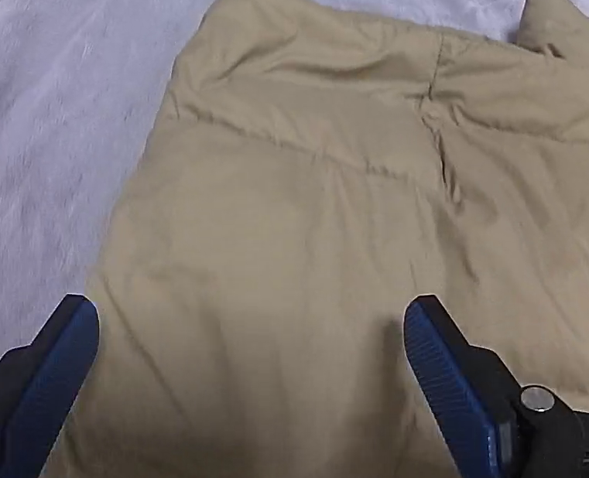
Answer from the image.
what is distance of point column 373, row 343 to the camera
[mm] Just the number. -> 143
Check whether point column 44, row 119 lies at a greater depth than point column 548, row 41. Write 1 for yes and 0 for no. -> 0
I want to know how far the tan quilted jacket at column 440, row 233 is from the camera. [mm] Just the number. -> 168
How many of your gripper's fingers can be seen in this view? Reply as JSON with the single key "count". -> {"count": 2}
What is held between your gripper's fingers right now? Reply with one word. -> Nothing
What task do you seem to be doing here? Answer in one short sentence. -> I seem to be handling a tan piece of fabric, perhaps to fold or straighten it.
